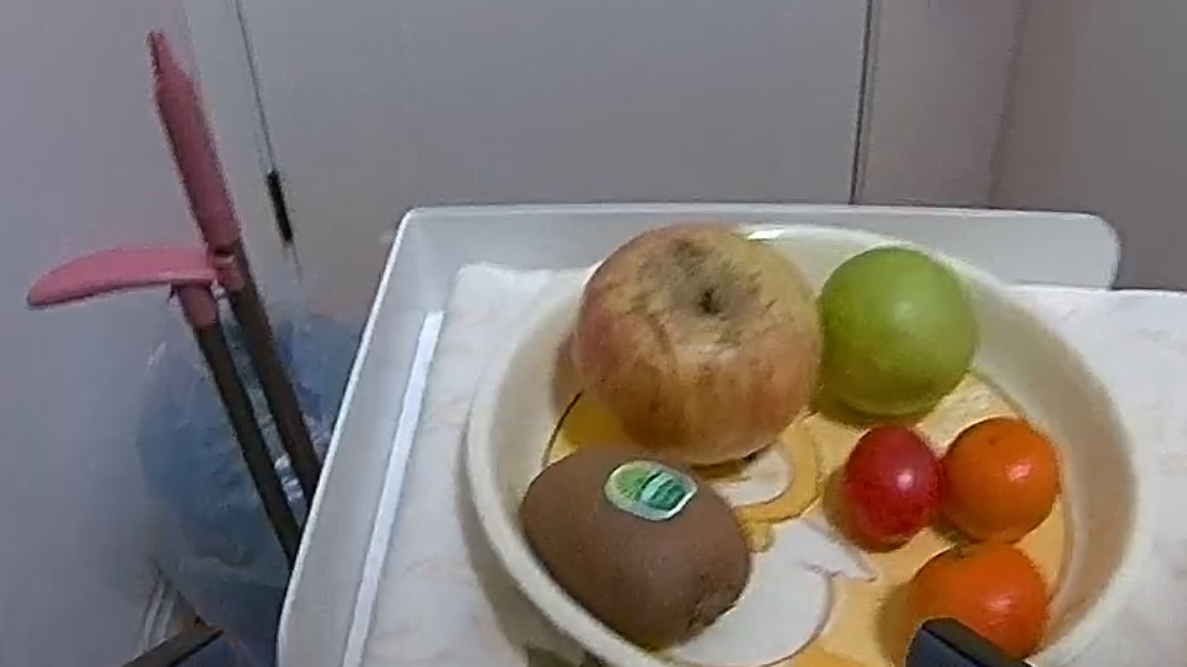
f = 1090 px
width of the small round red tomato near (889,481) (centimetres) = 2.9
